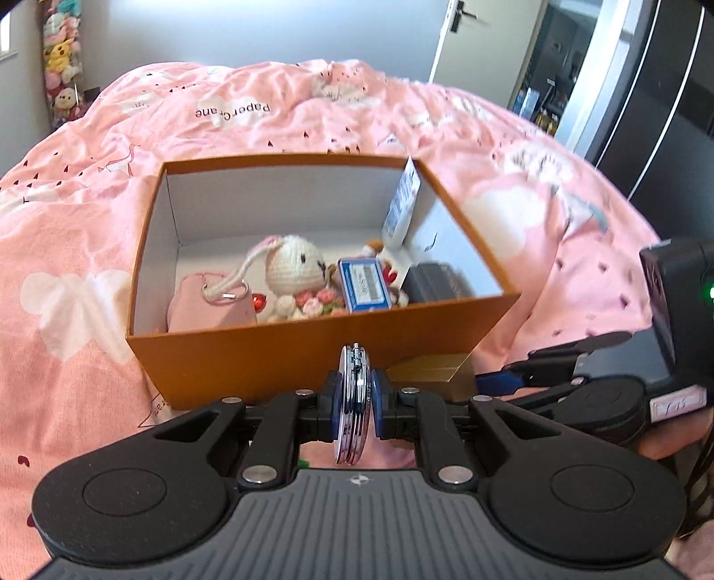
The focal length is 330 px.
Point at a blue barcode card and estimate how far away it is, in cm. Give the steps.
Location: (365, 291)
Opposite edges: (342, 288), (384, 280)
Apparent size = sqrt((384 - 342)**2 + (288 - 280)**2) = 43 px
Actual size ~ 3.8 cm
Distance = focal length * actual size / apparent size = 330 * 3.8 / 43 = 29.2 cm
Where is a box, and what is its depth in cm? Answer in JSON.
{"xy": [212, 208], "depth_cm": 34.4}
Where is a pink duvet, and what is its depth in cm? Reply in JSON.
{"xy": [566, 236], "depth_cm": 37.8}
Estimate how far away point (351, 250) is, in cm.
41.6
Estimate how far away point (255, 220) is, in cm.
37.8
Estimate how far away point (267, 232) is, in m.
0.399
